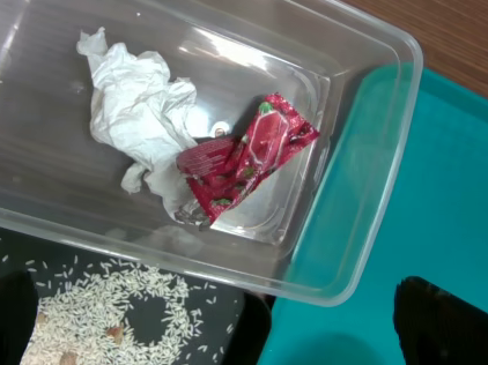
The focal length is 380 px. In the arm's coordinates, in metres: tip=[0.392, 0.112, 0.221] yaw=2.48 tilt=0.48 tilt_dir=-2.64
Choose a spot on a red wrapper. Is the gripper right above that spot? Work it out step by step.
Red wrapper: pixel (228, 164)
Where the gripper would land: (163, 196)
Gap right in the picture ≈ 0.049 m
Gap up in the picture ≈ 0.025 m
Picture right, in the arm's axes = (cos(yaw), sin(yaw)) = (cos(2.48), sin(2.48)) = (-0.789, 0.614)
Picture up, in the arm's axes = (-sin(yaw), cos(yaw)) = (-0.614, -0.789)
Move = gap right · picture right + gap up · picture up = 0.049 · (-0.789, 0.614) + 0.025 · (-0.614, -0.789) = (-0.054, 0.010) m
Target = tip + move = (0.392, 0.112) + (-0.054, 0.010) = (0.338, 0.122) m
Length of the move = √((-0.054)² + 0.010²) = 0.055 m
Lined up (within 0.02 m)? 0.055 ≥ 0.02, so no
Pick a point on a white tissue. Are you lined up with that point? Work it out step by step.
White tissue: pixel (140, 104)
Where the gripper would land: (163, 196)
Gap right in the picture ≈ -0.018 m
Gap up in the picture ≈ 0.067 m
Picture right, in the arm's axes = (cos(yaw), sin(yaw)) = (cos(2.48), sin(2.48)) = (-0.789, 0.614)
Picture up, in the arm's axes = (-sin(yaw), cos(yaw)) = (-0.614, -0.789)
Move = gap right · picture right + gap up · picture up = -0.018 · (-0.789, 0.614) + 0.067 · (-0.614, -0.789) = (-0.027, -0.064) m
Target = tip + move = (0.392, 0.112) + (-0.027, -0.064) = (0.365, 0.048) m
Length of the move = √((-0.027)² + (-0.064)²) = 0.069 m
Lined up (within 0.02 m)? 0.069 ≥ 0.02, so no
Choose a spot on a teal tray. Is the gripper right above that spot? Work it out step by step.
Teal tray: pixel (485, 225)
Where the gripper would land: (163, 196)
Gap right in the picture ≈ 0.332 m
Gap up in the picture ≈ -0.038 m
Picture right, in the arm's axes = (cos(yaw), sin(yaw)) = (cos(2.48), sin(2.48)) = (-0.789, 0.614)
Picture up, in the arm's axes = (-sin(yaw), cos(yaw)) = (-0.614, -0.789)
Move = gap right · picture right + gap up · picture up = 0.332 · (-0.789, 0.614) + (-0.038) · (-0.614, -0.789) = (-0.239, 0.234) m
Target = tip + move = (0.392, 0.112) + (-0.239, 0.234) = (0.153, 0.346) m
Length of the move = √((-0.239)² + 0.234²) = 0.334 m
Lined up (within 0.02 m)? 0.334 ≥ 0.02, so no
